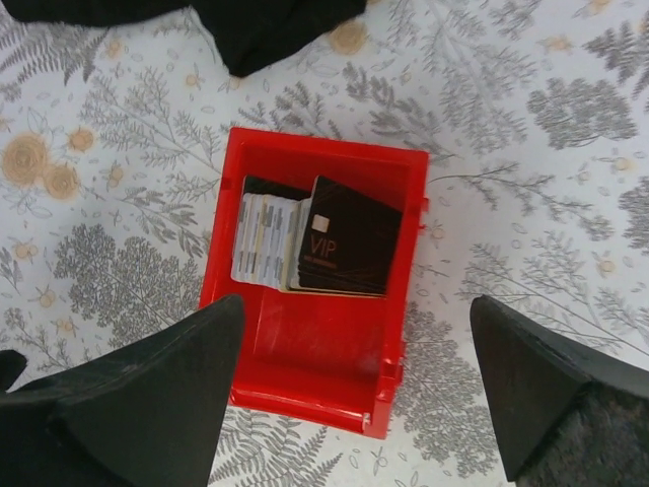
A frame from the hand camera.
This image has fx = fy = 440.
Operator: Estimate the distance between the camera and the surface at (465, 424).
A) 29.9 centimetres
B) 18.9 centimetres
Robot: A
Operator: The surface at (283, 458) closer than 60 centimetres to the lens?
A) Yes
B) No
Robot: A
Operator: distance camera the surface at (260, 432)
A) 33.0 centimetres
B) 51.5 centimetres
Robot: A
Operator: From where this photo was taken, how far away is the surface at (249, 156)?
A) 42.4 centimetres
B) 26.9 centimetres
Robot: B
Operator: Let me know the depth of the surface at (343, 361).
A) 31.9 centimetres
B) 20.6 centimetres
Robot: A
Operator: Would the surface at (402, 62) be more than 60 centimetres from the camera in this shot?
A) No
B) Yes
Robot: A
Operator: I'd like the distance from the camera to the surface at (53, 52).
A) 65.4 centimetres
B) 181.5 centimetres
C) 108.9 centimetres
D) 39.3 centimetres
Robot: D
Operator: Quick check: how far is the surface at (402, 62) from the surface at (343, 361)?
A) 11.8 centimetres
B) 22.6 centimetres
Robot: B
